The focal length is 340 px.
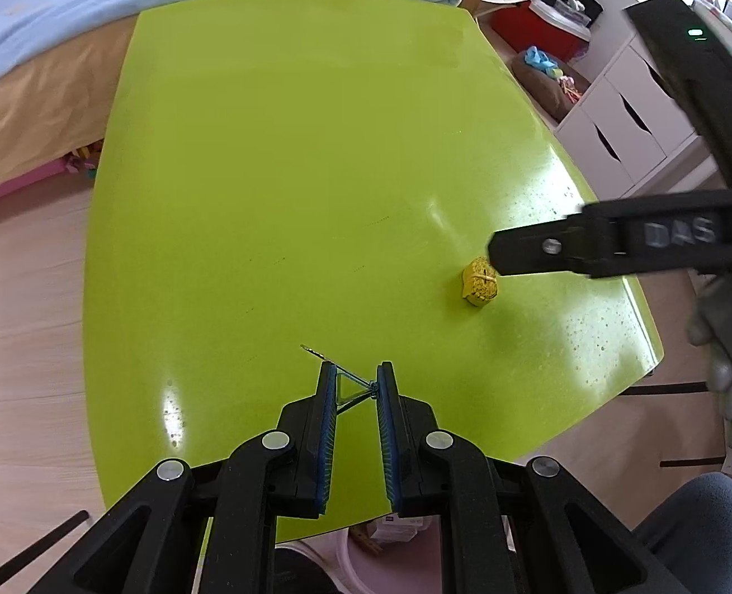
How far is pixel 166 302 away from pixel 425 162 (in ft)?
0.665

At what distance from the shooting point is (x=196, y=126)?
0.214m

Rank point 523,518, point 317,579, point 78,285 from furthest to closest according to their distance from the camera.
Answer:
point 78,285 > point 317,579 > point 523,518

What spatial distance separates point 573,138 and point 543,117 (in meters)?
0.178

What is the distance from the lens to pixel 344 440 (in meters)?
0.164

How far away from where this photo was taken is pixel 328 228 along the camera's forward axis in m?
0.205

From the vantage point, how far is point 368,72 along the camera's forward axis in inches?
10.87

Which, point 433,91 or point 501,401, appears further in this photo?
point 433,91

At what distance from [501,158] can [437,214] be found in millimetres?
107

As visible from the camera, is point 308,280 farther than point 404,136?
No

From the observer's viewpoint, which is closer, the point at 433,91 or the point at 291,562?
the point at 433,91

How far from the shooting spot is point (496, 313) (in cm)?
21.0

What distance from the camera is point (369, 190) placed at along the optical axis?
22.2cm

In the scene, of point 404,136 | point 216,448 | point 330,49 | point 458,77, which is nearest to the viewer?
point 216,448

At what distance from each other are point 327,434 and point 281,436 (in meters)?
0.012

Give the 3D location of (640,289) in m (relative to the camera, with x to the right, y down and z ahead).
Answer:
(0.281, -0.006, 0.270)

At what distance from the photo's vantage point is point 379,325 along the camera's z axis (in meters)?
0.190

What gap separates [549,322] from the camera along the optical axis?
0.218 m

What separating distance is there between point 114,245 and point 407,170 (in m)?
0.208

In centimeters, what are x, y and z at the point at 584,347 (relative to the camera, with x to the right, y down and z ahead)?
(16.3, 3.8, 21.8)

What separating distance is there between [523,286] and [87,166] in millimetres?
871

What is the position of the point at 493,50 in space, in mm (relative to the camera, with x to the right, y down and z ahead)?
(187, -354, 377)

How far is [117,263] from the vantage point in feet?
0.555
